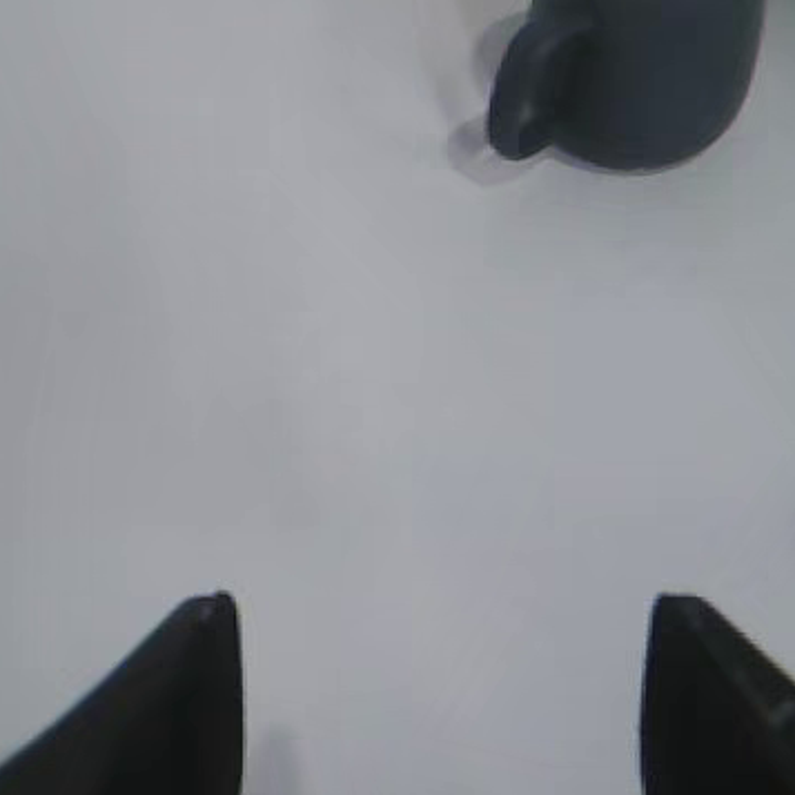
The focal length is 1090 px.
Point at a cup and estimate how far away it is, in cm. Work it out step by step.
Pixel: (626, 67)
Endpoints: (529, 13), (760, 35)
Size in pixels = sqrt((760 - 529)^2 + (35 - 13)^2) = 232 px
Physical size ≈ 8.4 cm
Depth = focal length * physical size / size in pixels = 1090 * 8.4 / 232 = 39.5 cm
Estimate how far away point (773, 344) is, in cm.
38.0
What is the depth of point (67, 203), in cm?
42.2
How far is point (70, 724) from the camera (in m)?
0.090
